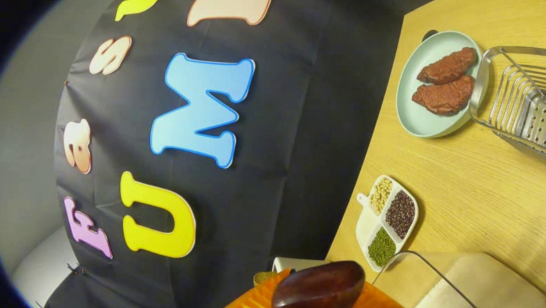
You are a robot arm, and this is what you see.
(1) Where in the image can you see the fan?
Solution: fan not visible
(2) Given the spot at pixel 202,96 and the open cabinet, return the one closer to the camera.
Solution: can't see any open cabinet
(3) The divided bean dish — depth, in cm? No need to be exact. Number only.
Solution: 31
